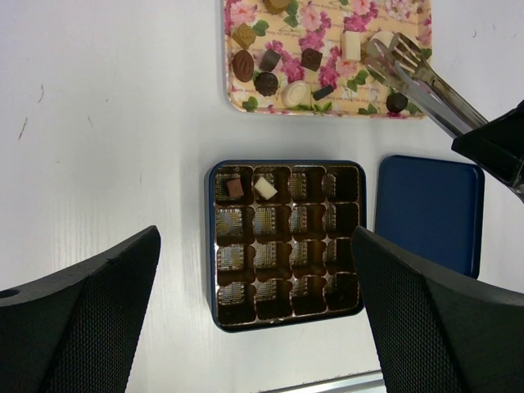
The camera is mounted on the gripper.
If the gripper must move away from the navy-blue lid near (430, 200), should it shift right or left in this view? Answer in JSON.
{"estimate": "left"}
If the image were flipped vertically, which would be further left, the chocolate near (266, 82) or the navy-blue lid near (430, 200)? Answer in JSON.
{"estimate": "the chocolate"}
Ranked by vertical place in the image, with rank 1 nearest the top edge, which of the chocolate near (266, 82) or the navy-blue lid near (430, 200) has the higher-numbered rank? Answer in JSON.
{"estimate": "the navy-blue lid"}
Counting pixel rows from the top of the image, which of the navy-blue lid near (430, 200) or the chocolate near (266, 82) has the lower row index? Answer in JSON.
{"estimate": "the chocolate"}
